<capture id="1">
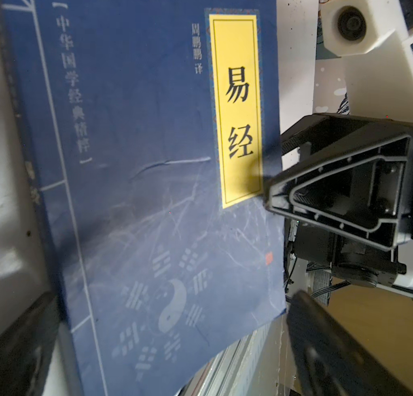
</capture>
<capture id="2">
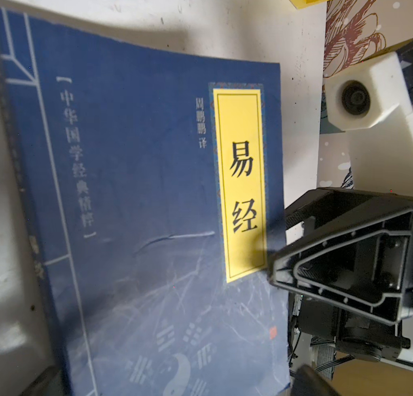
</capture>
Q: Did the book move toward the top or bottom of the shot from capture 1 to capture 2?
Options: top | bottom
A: bottom
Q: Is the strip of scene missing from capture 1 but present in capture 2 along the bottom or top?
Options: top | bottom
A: top
